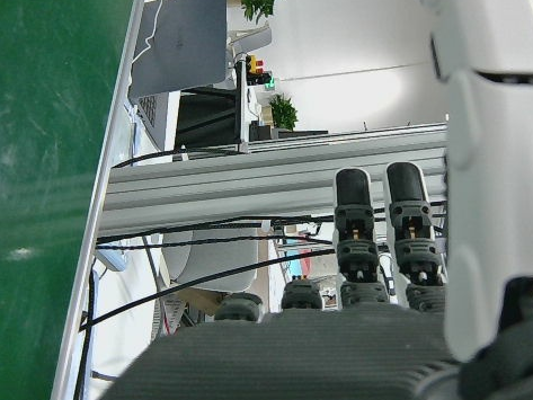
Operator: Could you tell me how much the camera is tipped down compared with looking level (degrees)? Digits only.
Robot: 4
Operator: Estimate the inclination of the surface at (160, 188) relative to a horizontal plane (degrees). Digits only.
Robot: 87
